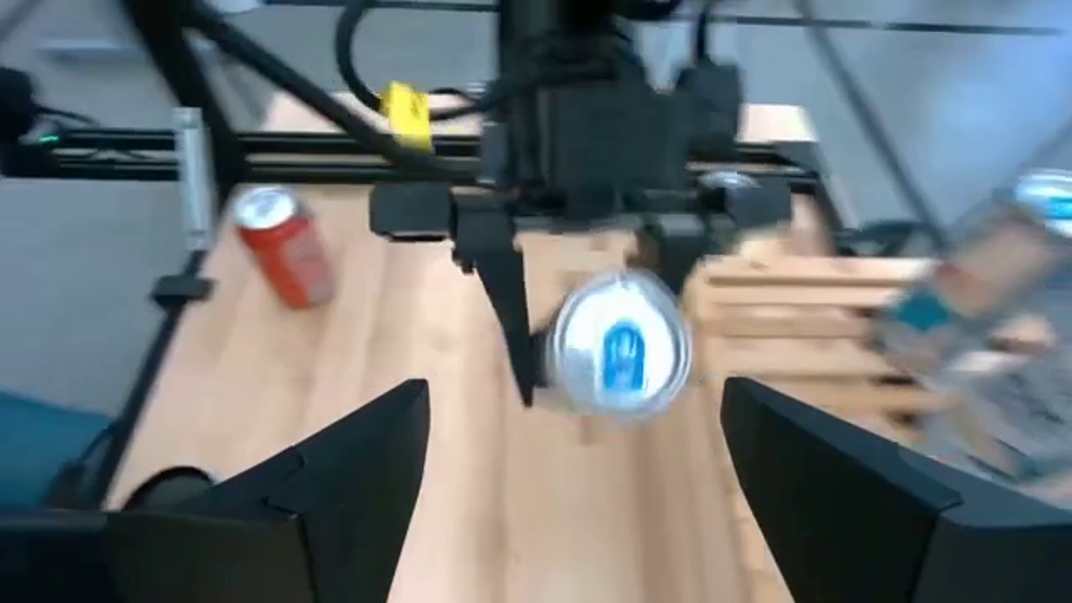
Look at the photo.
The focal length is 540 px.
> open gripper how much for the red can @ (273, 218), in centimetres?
about 5.6cm
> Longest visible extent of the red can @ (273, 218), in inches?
about 5.0in
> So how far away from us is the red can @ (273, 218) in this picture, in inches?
about 18.8in
